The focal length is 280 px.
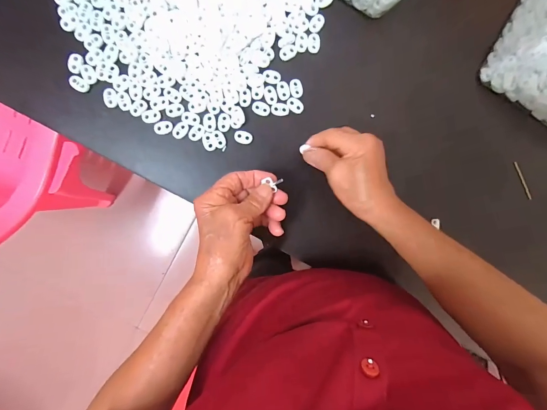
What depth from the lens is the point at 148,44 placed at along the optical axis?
344 mm

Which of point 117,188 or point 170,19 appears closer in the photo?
point 170,19

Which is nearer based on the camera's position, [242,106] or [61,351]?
[242,106]

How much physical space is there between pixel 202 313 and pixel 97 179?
95.0 cm

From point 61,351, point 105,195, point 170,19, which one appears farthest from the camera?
point 61,351

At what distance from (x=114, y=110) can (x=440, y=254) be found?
0.400 metres

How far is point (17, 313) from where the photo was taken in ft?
4.512

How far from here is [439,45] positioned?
0.377m

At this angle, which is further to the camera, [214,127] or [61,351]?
[61,351]

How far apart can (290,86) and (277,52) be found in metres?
0.045

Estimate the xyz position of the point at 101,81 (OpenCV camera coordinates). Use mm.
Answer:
(-211, -151, 348)

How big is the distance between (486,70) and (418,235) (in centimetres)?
26.4

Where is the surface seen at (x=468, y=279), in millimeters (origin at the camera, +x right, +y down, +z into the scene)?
(175, 68, 253)

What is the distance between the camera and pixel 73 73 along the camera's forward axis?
346mm

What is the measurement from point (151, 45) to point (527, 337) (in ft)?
1.560

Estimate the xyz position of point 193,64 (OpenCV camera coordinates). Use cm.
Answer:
(-9.8, -17.0, 34.6)

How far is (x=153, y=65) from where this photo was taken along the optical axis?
34.8 cm

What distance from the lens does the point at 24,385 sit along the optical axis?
1.386m

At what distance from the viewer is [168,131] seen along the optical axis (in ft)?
1.170

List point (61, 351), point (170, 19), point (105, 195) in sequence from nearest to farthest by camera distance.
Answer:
point (170, 19) < point (105, 195) < point (61, 351)

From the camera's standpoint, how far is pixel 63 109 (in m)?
0.347

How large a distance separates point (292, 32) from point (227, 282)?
310 mm

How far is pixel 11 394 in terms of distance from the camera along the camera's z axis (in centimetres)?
134.8
